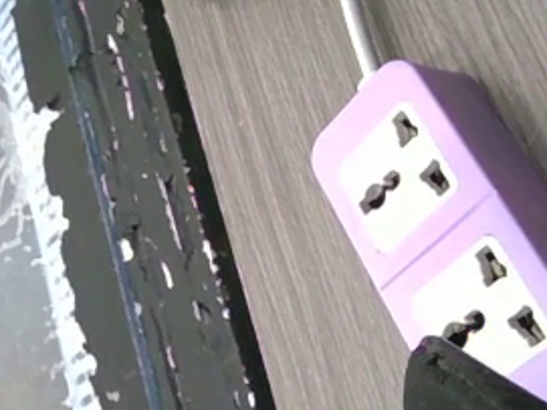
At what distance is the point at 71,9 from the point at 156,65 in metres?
0.087

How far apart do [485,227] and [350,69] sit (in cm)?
10.1

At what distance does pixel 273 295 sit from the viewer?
1.111 feet

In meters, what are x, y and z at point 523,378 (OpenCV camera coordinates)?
(0.064, 0.045, 0.228)

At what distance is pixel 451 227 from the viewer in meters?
0.247

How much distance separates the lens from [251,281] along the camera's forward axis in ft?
1.141

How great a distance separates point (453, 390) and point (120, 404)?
30.2 centimetres

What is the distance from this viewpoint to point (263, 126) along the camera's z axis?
13.75 inches

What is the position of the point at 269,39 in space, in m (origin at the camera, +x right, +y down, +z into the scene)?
(-0.002, -0.065, 0.350)

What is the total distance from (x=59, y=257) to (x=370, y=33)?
21.7cm

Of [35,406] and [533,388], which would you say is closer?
[533,388]

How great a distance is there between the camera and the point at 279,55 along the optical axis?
1.133 feet

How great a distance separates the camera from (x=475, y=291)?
239 mm

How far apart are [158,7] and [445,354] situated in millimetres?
317

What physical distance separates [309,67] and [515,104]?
8.9 centimetres

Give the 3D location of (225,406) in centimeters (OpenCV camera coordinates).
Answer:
(-2.0, 8.3, 35.3)

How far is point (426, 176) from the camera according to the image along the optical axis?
10.11 inches

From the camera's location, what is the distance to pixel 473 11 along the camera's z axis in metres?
0.283

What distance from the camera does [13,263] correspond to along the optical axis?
48.5 cm
